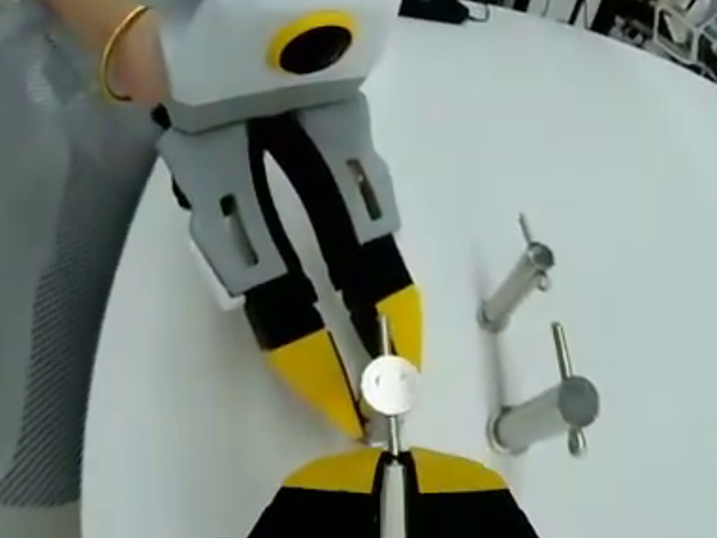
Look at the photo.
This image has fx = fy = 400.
Guess how far point <253, 204> is from the lens. Use inches. A rough figure will do. Reply in plain English.
=> About 5 inches.
What's the depth of point <544, 153> in this frame (inches)? A rough figure will do. Reply in plain English.
=> About 11 inches from the camera.
Relative to the camera, is point <209, 217> farther off than point <667, 243>? Write 1 for yes and 0 for no.
=> 0
What's the depth of point <430, 4> in this frame (inches)? A rough figure will do. Reply in plain English.
=> Point <430, 4> sits about 15 inches away.
Point <253, 204> from point <322, 12>, distance (inches)? A rough figure will do. Reply in plain English.
=> 3 inches
Tell me the distance from the viewpoint to point <175, 147>. Use inches. A rough figure will do. Reply in plain English.
=> Close to 5 inches.
Depth reading at point <322, 12> (inches)? A rough figure will do. Reply in plain English.
=> Approximately 3 inches.
